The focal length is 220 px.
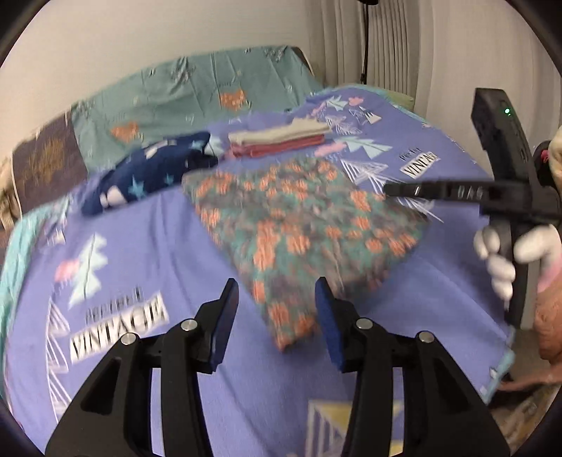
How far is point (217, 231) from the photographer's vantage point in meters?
0.237

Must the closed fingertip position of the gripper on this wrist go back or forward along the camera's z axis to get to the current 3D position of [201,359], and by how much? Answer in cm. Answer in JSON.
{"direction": "back", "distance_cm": 6.9}

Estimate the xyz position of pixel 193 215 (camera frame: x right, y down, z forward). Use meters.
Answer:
(-0.129, -0.021, 0.309)

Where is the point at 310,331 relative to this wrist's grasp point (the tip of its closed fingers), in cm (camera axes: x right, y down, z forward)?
(2.5, 4.5, 2.4)

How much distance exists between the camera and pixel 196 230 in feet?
0.923

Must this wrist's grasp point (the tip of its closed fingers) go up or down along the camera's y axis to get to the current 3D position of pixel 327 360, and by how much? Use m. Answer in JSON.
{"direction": "down", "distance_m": 0.069}

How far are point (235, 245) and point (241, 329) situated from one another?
0.269 ft

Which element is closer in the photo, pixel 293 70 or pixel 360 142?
pixel 360 142

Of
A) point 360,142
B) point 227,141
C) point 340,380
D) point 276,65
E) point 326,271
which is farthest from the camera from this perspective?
point 276,65

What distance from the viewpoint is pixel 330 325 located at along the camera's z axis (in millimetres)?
83

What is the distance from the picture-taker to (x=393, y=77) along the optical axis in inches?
35.12

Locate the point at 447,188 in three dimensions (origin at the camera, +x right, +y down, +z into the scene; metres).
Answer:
(0.122, -0.029, 0.119)

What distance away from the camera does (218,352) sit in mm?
70

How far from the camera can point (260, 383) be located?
5.39 inches

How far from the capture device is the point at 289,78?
105.8 centimetres

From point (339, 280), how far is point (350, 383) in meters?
0.086

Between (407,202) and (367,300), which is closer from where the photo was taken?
(367,300)

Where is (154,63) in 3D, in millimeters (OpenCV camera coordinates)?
(-670, -899, 760)

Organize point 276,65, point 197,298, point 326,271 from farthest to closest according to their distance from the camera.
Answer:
point 276,65 → point 197,298 → point 326,271

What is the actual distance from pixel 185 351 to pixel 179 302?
0.158 metres

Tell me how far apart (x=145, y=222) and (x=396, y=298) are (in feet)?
1.204

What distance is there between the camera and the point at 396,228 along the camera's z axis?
217mm

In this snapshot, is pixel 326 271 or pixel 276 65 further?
pixel 276 65

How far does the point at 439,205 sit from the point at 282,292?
30.9 cm

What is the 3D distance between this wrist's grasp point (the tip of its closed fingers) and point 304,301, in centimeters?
4.1

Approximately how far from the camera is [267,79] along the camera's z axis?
3.369 ft

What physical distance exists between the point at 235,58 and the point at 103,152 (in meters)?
0.867
